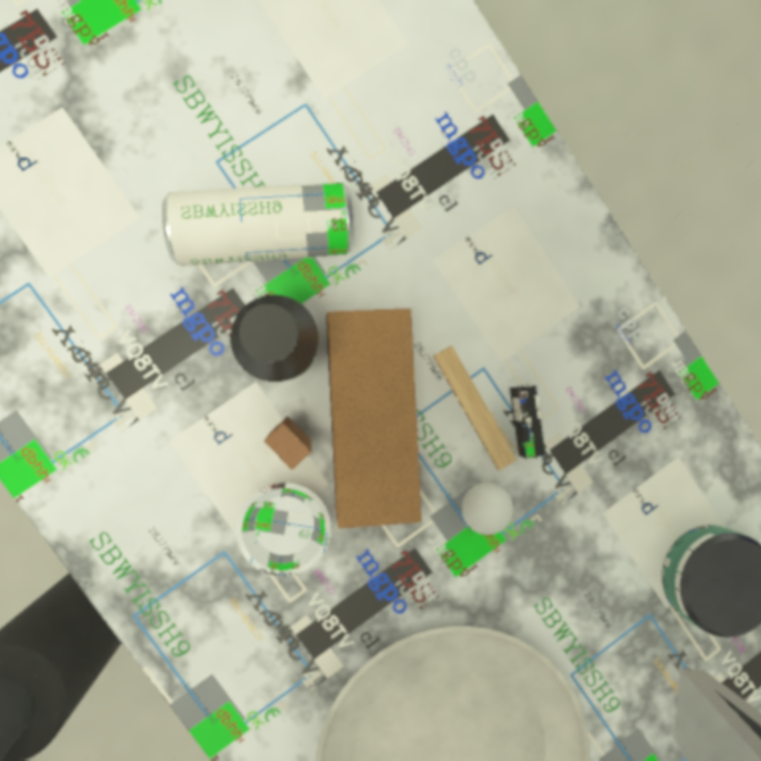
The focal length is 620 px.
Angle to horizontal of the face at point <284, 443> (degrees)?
1
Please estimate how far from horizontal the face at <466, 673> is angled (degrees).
0
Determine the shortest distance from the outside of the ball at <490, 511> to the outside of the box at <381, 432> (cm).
3.6
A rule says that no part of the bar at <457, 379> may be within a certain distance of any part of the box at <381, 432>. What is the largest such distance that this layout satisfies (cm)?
2.2
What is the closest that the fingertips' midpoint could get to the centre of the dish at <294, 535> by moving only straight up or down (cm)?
7.9
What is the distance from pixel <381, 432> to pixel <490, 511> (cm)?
10.4
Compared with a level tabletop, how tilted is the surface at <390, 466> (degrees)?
0
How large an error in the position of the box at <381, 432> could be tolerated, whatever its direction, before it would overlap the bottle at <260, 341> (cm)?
0.8
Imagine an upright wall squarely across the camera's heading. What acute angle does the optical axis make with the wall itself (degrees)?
6
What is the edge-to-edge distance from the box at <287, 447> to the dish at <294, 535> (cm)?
1.9
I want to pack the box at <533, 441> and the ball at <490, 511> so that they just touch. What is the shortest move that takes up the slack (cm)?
3.0
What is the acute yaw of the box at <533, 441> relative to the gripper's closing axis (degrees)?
81
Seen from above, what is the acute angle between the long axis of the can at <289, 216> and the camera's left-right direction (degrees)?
5
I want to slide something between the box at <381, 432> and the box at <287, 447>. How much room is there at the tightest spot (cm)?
1.6
